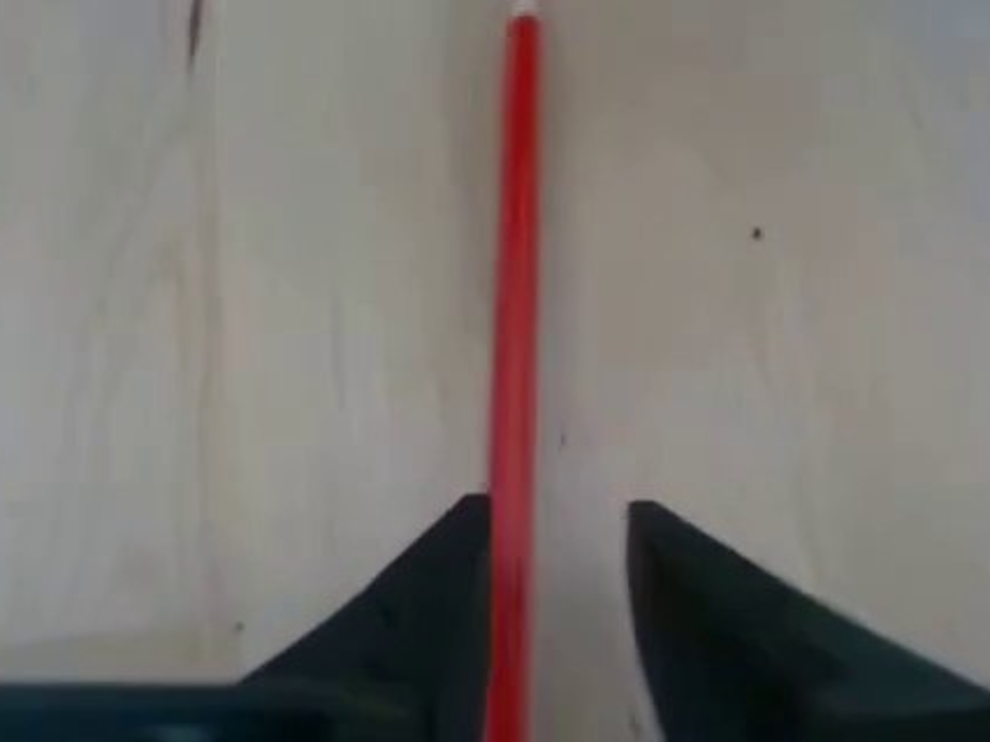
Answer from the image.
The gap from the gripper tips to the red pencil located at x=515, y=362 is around 3.3 cm.
